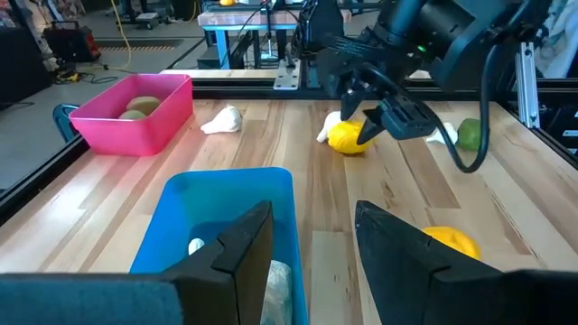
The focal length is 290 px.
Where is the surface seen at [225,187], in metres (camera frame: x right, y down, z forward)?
(-0.070, 0.024, 0.313)

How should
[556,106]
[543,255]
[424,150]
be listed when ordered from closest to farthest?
1. [543,255]
2. [424,150]
3. [556,106]

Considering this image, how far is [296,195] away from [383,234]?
29.0 centimetres

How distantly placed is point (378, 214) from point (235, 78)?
626mm

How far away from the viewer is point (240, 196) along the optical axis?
0.32 metres

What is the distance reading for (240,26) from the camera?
1521 mm

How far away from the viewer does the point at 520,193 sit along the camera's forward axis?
14.19 inches

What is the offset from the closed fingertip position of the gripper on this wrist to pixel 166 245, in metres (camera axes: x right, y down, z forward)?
(-0.126, 0.056, 0.162)

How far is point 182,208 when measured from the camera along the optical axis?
1.029 ft

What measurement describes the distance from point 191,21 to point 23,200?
571.4 centimetres

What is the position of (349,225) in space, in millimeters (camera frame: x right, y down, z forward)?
(65, 68, 328)

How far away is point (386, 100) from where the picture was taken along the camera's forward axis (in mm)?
313

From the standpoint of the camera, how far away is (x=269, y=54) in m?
2.49

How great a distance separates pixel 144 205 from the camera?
14.24 inches

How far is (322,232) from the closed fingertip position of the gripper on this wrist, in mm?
219

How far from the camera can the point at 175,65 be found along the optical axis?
347.1 centimetres

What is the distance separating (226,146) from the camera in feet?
1.53

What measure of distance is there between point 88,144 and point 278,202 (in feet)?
1.17

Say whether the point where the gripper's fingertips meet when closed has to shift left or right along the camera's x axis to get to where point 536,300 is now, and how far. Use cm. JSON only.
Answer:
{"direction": "right", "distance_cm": 2.2}

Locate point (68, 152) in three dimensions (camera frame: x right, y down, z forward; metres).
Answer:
(-0.336, -0.019, 0.436)

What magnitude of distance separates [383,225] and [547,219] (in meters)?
0.36

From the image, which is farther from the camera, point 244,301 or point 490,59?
point 490,59

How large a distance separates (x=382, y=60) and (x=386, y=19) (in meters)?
0.04

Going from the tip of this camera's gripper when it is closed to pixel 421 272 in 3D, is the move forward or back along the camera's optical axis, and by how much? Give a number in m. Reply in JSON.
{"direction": "back", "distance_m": 0.046}

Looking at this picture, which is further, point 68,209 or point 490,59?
point 68,209

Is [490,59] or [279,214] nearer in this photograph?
[490,59]

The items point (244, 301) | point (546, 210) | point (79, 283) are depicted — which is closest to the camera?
point (79, 283)
